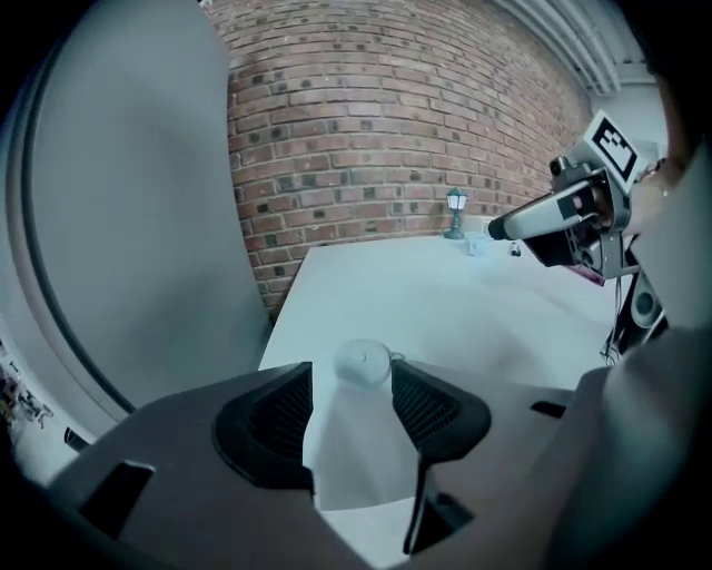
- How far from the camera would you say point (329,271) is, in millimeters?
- Maybe 371 millimeters.
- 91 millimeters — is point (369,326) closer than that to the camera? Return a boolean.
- False
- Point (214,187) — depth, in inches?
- Its depth is about 12.1 inches.
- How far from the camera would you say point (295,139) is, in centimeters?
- Roughly 42.4 centimeters.
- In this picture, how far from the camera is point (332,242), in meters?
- The depth is 0.590 meters.
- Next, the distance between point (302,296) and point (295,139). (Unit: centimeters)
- Around 51.0 centimeters, point to point.
